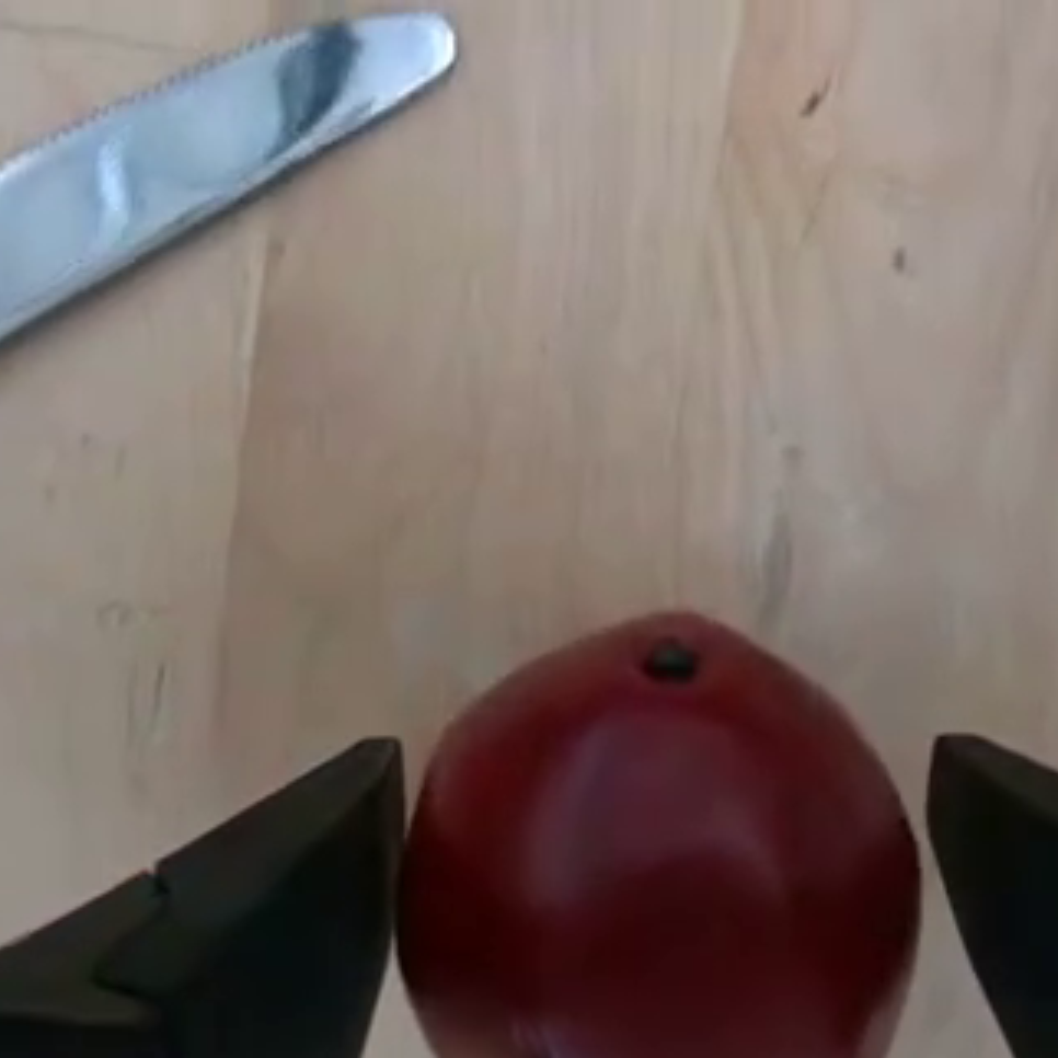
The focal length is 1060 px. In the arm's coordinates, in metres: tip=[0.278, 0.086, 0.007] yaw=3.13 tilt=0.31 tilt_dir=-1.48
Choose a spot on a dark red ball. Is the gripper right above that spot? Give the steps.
Dark red ball: pixel (655, 888)
Going straight down, the gripper lands at: (661, 777)
Error right in the picture: about -0.002 m
Error up in the picture: about -0.003 m
Picture right, in the arm's axes = (cos(yaw), sin(yaw)) = (cos(3.13), sin(3.13)) = (-1.000, 0.012)
Picture up, in the arm's axes = (-sin(yaw), cos(yaw)) = (-0.012, -1.000)
Move = error right * picture right + error up * picture up = -0.002 * (-1.000, 0.012) + (-0.003) * (-0.012, -1.000) = (0.002, 0.003) m
Target = tip + move = (0.278, 0.086) + (0.002, 0.003) = (0.280, 0.089) m
Distance to move = sqrt(0.002^2 + 0.003^2) = 0.004 m
Lined up (within 0.02 m)? 0.004 < 0.02, so yes
